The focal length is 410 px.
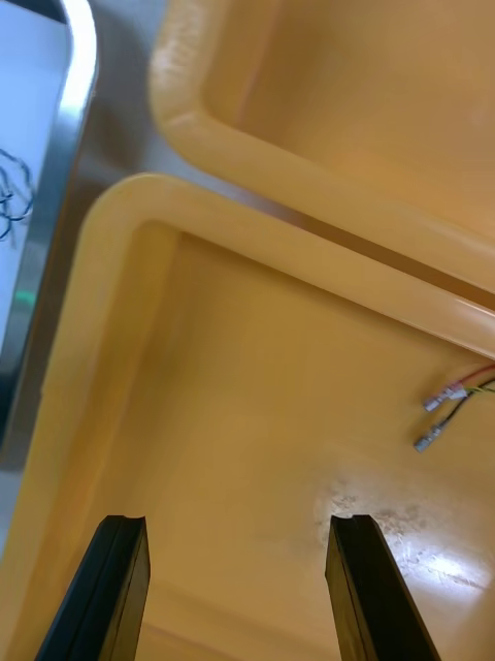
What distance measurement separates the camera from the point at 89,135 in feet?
0.62

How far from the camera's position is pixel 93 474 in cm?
23.8

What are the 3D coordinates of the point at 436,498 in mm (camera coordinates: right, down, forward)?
(112, 95, 228)

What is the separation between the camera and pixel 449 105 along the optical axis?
17.1cm

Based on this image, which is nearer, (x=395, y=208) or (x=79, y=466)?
(x=395, y=208)

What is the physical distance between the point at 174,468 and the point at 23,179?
6.80 inches

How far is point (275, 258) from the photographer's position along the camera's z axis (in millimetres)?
133

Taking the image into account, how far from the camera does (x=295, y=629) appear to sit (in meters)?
0.27

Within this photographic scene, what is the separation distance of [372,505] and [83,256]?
20.4 centimetres

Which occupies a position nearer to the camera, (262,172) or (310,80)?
(262,172)

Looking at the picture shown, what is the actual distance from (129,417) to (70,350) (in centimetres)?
9.1

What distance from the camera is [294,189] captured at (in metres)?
0.13

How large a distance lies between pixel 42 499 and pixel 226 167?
155 mm

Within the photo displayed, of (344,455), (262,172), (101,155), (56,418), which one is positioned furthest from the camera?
(344,455)

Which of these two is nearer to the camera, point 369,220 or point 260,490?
point 369,220

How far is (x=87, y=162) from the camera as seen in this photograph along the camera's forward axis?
0.19m

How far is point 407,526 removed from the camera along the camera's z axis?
0.770ft

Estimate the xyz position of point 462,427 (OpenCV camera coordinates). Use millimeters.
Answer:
(118, 51, 213)

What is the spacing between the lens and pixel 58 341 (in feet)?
0.49

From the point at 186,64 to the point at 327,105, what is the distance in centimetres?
8.1

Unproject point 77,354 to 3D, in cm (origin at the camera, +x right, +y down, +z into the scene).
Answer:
(-6.0, 0.9, 15.1)

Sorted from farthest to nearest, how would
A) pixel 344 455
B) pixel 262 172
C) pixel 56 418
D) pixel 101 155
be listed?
pixel 344 455 > pixel 101 155 > pixel 56 418 > pixel 262 172

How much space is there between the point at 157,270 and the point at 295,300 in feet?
0.23
